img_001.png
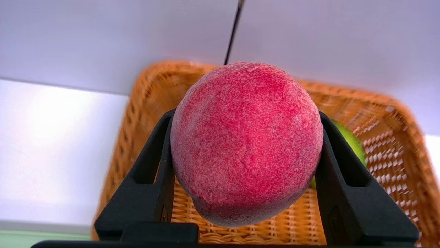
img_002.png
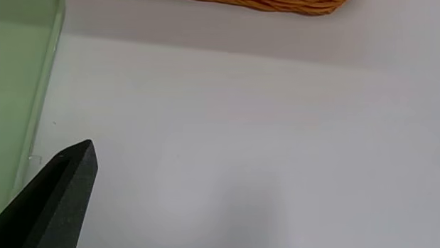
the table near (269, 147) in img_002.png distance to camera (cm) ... 27.2
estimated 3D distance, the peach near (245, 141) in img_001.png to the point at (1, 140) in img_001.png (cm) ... 31.8
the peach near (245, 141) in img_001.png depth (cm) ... 8.5
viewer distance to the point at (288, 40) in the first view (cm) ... 20.4
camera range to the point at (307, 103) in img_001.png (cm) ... 9.8
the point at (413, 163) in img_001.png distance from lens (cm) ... 22.6
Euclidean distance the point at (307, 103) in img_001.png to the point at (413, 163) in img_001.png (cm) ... 20.8
